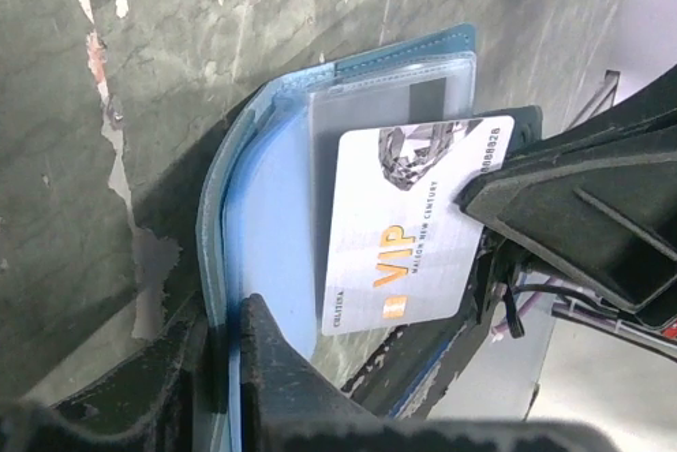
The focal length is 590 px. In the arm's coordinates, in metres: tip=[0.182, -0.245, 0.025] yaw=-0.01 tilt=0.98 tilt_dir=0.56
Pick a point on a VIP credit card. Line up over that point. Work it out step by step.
VIP credit card: at (406, 239)
Where the gripper would land: (167, 275)
Gap right in the picture ≈ 0.072 m
Gap up in the picture ≈ -0.004 m
Picture right, in the arm's axes = (cos(yaw), sin(yaw)) = (cos(-0.01), sin(-0.01)) = (1.000, -0.010)
Picture up, in the arm's axes = (-sin(yaw), cos(yaw)) = (0.010, 1.000)
Move = gap right × picture right + gap up × picture up = 0.072 × (1.000, -0.010) + (-0.004) × (0.010, 1.000) = (0.072, -0.005) m
New position = tip + move = (0.182, -0.245) + (0.072, -0.005) = (0.254, -0.250) m
Distance to move = √(0.072² + (-0.005)²) = 0.072 m
Lined up before the move (within 0.02 m)? 0.072 ≥ 0.02, so no
